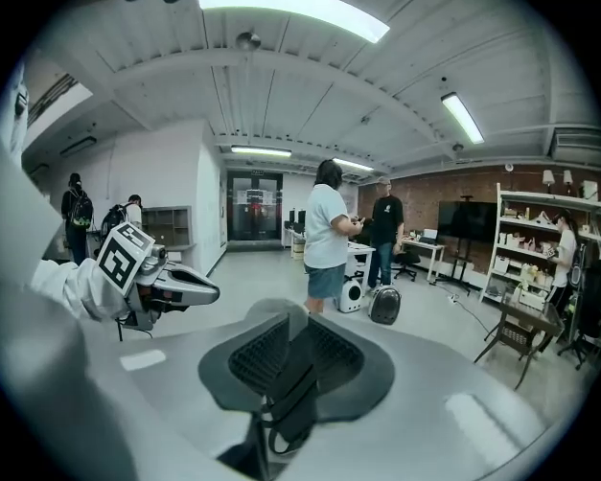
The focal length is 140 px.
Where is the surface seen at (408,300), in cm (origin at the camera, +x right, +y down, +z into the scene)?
(166.3, 92.1, 182.5)

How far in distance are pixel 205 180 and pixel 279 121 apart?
1683mm

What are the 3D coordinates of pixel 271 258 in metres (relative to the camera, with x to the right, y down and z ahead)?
(-0.780, 0.483, 3.858)

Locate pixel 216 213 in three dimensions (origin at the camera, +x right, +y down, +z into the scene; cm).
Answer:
(-192.5, -62.5, 299.6)

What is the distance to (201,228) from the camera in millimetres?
2144

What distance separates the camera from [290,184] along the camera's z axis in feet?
15.094

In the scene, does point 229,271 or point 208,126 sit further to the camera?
point 229,271

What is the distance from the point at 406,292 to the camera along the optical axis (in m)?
2.045

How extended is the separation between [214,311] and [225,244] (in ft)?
9.530

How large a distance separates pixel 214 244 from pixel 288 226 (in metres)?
2.143

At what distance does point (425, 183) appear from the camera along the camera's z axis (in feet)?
9.511

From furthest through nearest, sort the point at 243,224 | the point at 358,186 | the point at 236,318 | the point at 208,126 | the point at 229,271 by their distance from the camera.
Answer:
the point at 358,186 > the point at 243,224 > the point at 229,271 > the point at 208,126 > the point at 236,318

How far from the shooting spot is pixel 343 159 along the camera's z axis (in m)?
2.969

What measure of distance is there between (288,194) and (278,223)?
39.92 inches

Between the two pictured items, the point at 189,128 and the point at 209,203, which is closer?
the point at 189,128

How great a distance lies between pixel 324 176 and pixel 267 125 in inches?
85.01

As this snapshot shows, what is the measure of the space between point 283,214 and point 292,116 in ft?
9.875

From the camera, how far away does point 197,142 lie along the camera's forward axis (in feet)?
5.696

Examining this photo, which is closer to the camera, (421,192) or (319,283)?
(319,283)

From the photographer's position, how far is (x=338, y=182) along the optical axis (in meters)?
1.029

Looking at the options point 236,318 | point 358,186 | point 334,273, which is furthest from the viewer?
point 358,186

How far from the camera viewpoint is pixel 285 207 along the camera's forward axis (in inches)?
183.60

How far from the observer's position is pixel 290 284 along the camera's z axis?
95.62 inches
